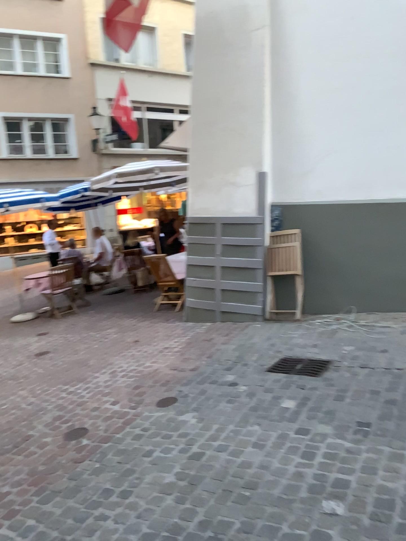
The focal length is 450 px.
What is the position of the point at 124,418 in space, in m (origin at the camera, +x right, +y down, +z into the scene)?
(-0.57, 1.14, 3.33)

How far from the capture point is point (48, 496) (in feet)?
8.22

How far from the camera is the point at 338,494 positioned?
6.99 ft

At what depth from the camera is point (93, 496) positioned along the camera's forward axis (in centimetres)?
243

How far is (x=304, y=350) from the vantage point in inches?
165

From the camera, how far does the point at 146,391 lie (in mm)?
3795

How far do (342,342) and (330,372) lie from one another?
714 mm

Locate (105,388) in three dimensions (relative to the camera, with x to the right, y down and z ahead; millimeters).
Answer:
(-850, 1097, 3979)

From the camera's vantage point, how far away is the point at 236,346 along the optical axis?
4562 millimetres

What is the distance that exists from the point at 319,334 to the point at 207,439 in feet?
7.00

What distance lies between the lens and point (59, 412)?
3.64 metres

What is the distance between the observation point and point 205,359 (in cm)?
434

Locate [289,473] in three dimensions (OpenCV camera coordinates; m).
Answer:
(0.46, 1.09, 2.35)

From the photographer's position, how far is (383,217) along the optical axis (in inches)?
188

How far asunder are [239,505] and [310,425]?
0.82 metres

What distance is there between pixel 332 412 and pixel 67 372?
109 inches

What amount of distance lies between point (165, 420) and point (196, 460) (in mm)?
631
